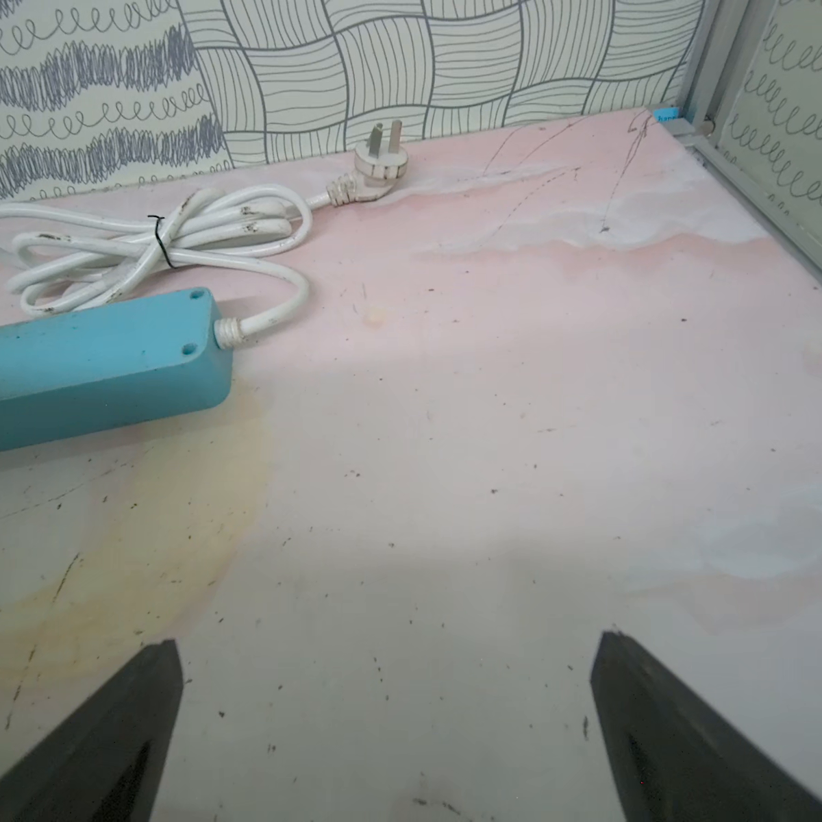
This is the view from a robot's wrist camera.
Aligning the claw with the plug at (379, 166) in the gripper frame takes 0.004 m left and 0.082 m up.
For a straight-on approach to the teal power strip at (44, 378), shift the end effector 0.148 m left and 0.007 m up.
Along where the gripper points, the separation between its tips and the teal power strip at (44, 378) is 0.119 m.
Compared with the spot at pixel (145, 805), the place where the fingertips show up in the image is higher.
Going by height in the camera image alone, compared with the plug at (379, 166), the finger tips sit lower.
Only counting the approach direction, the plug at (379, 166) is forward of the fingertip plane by 0.258 m.
